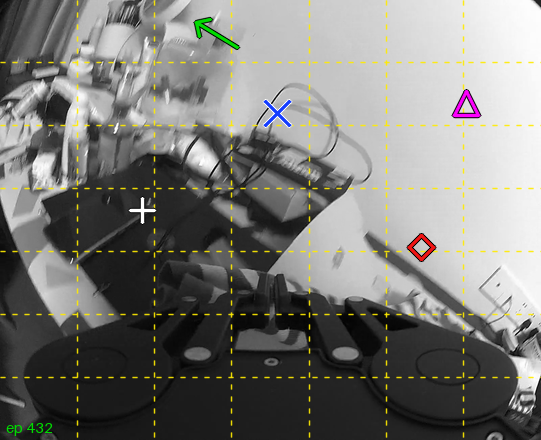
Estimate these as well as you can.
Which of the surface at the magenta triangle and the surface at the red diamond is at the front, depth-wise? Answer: the surface at the magenta triangle
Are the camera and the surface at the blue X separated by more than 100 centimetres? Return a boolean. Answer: false
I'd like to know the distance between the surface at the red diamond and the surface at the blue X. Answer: roughly 50.1 centimetres
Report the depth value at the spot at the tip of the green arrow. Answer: roughly 53.3 centimetres
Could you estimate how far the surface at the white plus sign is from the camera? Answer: roughly 33.7 centimetres
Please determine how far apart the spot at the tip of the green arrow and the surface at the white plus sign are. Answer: roughly 58.4 centimetres
